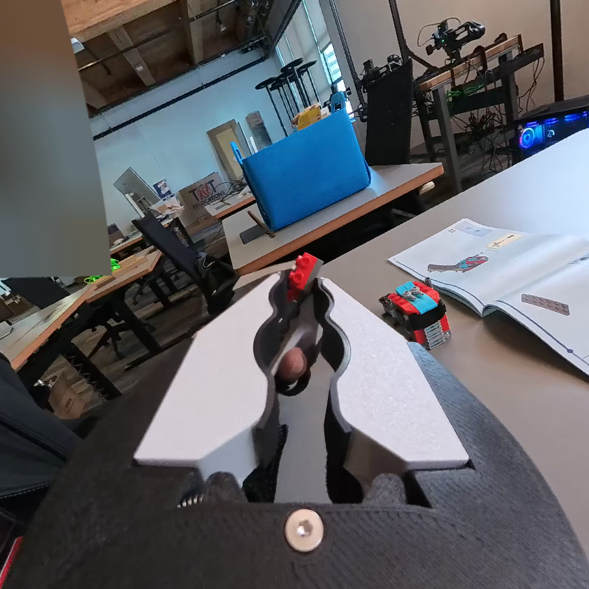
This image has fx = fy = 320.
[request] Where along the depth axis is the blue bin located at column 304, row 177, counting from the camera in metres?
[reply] 1.122
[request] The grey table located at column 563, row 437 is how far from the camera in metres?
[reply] 0.180
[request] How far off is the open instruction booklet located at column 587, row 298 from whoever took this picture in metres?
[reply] 0.234
